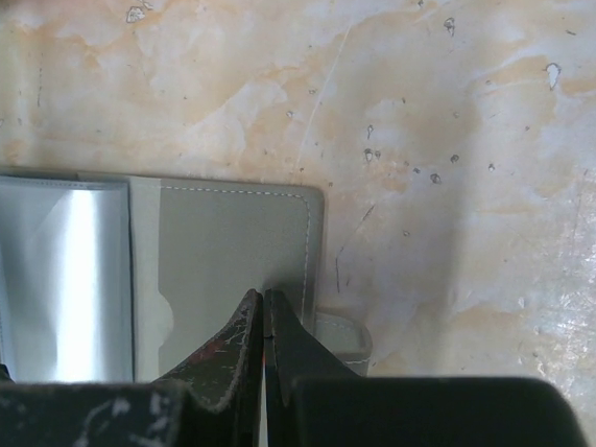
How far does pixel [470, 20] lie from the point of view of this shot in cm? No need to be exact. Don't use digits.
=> thirteen centimetres
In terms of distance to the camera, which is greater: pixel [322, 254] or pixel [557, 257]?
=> pixel [322, 254]
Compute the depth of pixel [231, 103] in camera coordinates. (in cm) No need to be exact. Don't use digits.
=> sixteen centimetres
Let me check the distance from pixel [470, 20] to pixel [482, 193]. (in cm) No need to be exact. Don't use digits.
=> five centimetres
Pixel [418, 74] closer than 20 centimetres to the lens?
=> yes
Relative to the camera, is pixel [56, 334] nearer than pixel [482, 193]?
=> no
